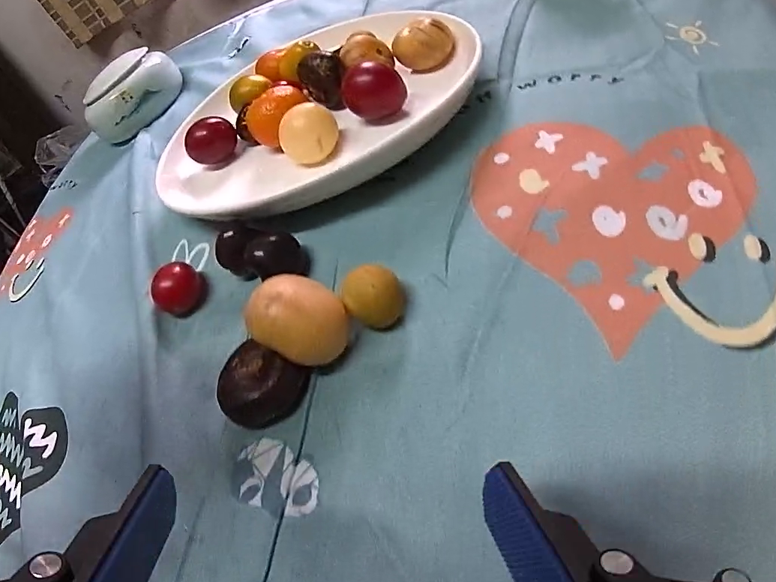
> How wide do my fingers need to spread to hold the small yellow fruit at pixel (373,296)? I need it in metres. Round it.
0.03 m.
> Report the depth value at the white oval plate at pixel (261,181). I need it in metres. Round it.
0.29 m.
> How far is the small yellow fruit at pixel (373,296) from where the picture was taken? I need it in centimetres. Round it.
19 cm.
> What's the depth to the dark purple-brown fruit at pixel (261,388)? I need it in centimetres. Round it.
19 cm.
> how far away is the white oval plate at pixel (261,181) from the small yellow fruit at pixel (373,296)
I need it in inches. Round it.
6 in.
